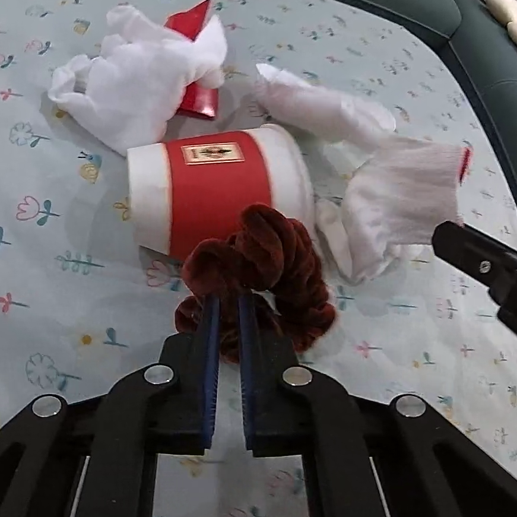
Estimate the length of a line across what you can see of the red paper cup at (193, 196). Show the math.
True size ≈ 8.7 cm
Edge pixels: (131, 208), (309, 175)
Size in pixels = √((309 − 131)² + (208 − 175)²) = 181 px
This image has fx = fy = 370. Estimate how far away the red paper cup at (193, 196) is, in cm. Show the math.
Distance = focal length × true size / size in pixels = 370 × 8.7 / 181 = 17.8 cm
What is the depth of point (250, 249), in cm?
13.0
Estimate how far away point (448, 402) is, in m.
0.19
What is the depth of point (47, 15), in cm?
24.2
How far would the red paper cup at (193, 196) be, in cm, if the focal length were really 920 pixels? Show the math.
Distance = focal length × true size / size in pixels = 920 × 8.7 / 181 = 44.2 cm
